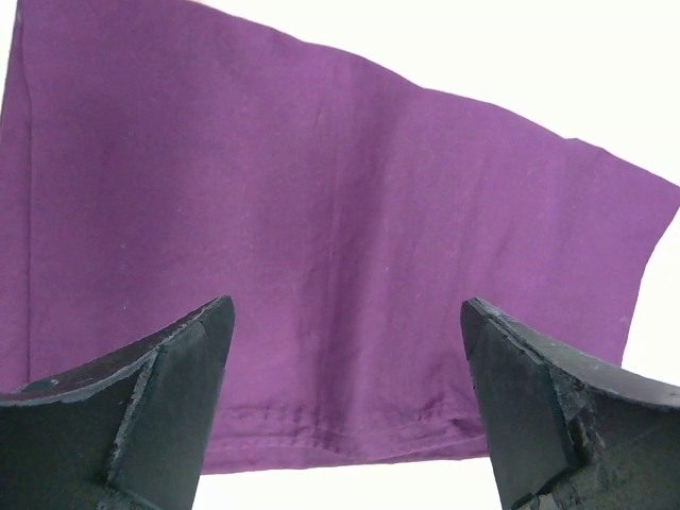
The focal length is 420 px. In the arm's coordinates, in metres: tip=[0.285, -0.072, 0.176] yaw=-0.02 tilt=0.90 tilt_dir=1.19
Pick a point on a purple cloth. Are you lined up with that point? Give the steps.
Purple cloth: pixel (197, 154)
Spot straight below the gripper: (259, 271)
Offset right in the picture ≈ -0.041 m
Offset up in the picture ≈ 0.079 m
Picture right, in the arm's axes = (cos(yaw), sin(yaw)) = (cos(-0.02), sin(-0.02)) = (1.000, -0.020)
Picture up, in the arm's axes = (-sin(yaw), cos(yaw)) = (0.020, 1.000)
Move = offset right × picture right + offset up × picture up = -0.041 × (1.000, -0.020) + 0.079 × (0.020, 1.000) = (-0.039, 0.080) m
Target = tip + move = (0.285, -0.072) + (-0.039, 0.080) = (0.246, 0.008) m
Distance to move = √((-0.039)² + 0.080²) = 0.089 m
Lined up (within 0.02 m)? 0.089 ≥ 0.02, so no
